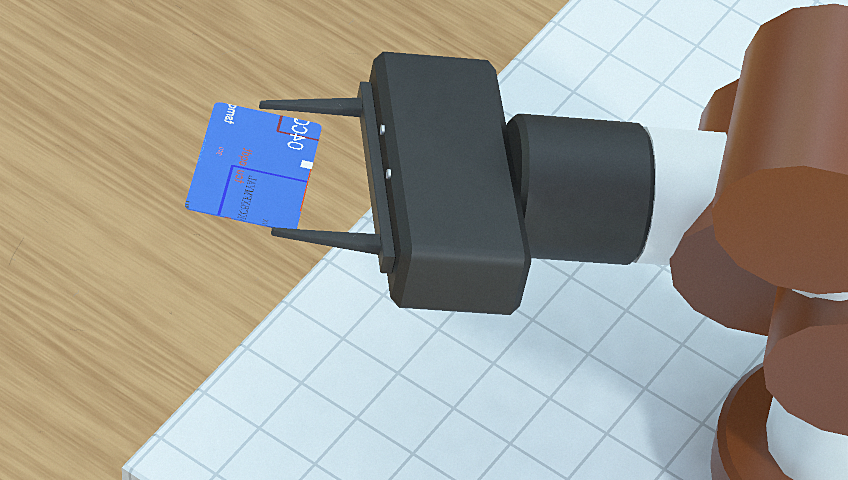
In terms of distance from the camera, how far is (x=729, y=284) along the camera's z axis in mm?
1595

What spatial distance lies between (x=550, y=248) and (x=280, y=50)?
4.357 feet

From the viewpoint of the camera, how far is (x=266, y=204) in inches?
60.88

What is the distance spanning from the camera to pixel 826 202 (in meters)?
1.42

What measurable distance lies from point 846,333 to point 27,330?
1299mm

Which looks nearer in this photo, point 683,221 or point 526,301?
point 683,221

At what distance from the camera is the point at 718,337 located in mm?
1719

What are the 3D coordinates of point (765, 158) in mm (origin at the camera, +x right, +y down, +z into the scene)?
(149, -35, 1418)

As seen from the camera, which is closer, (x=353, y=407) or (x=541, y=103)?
(x=353, y=407)

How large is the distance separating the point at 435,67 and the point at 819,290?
25.3 centimetres

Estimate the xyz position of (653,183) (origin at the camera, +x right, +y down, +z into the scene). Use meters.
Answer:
(0.111, -0.027, 1.571)

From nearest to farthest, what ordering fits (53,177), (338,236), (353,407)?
(338,236), (353,407), (53,177)

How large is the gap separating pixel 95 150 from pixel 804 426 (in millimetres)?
1310

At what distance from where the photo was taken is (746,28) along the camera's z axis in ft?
6.08

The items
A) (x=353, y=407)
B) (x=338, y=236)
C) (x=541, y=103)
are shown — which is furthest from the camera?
(x=541, y=103)

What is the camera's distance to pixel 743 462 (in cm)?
163.0

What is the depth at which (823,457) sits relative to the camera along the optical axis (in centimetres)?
159.8

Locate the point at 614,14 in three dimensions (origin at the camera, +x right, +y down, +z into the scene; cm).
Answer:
(10.8, -12.8, 185.3)

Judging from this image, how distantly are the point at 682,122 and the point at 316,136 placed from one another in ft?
0.95

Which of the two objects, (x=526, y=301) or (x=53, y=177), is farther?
(x=53, y=177)

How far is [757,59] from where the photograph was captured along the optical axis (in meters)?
1.47

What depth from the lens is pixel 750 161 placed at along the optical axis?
1425 mm

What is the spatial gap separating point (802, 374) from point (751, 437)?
121 mm
